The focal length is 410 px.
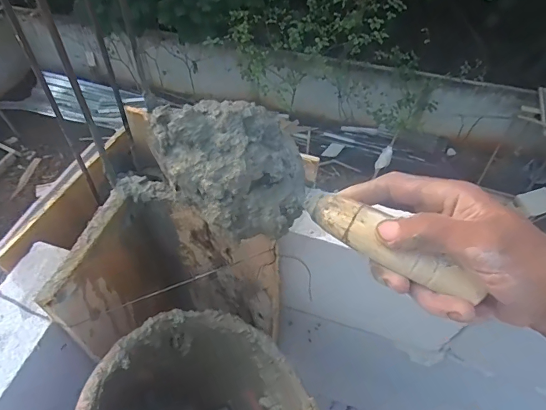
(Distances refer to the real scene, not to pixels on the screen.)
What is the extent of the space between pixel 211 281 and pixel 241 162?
312 mm

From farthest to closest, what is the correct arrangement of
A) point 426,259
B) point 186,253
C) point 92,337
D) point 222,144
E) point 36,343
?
point 186,253, point 92,337, point 36,343, point 222,144, point 426,259

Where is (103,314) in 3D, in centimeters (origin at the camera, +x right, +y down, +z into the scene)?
(-18.6, 11.9, 44.4)

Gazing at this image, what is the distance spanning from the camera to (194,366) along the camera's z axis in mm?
478

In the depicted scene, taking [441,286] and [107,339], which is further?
[107,339]

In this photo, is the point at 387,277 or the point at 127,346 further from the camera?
the point at 127,346

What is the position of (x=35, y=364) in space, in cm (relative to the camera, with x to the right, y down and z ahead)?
(-22.8, 15.3, 38.9)

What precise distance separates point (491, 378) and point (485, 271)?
467 millimetres

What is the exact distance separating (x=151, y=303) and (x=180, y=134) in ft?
1.100

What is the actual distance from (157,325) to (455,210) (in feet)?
1.000

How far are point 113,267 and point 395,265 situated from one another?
307 millimetres

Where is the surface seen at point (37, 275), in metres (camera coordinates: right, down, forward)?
(-0.247, 0.074, 0.425)

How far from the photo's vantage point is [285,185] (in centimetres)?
32.4

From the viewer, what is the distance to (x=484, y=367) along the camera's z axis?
0.572 meters

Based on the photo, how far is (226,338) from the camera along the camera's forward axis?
1.521ft

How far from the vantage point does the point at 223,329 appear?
0.460 metres

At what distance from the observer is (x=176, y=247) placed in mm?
510

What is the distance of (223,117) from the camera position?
306 millimetres

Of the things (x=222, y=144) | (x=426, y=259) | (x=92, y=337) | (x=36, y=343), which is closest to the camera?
(x=426, y=259)

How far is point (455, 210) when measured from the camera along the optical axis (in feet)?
0.864

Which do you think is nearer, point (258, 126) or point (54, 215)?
point (258, 126)

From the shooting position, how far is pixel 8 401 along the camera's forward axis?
36.9 centimetres

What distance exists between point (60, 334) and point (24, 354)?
4.0 centimetres
